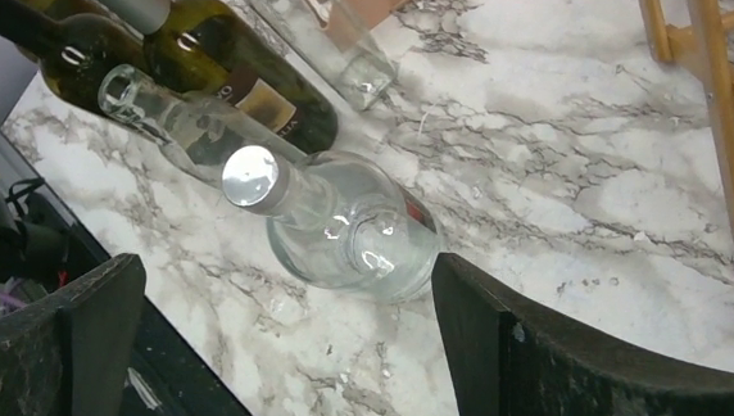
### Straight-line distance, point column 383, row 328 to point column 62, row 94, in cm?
about 31.7 cm

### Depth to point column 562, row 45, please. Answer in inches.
about 18.7 in

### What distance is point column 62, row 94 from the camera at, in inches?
about 15.8 in

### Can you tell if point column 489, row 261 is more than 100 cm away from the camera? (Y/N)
N

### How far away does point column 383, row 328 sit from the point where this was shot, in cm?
about 47.4 cm

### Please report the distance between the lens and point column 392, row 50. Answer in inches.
about 20.9 in

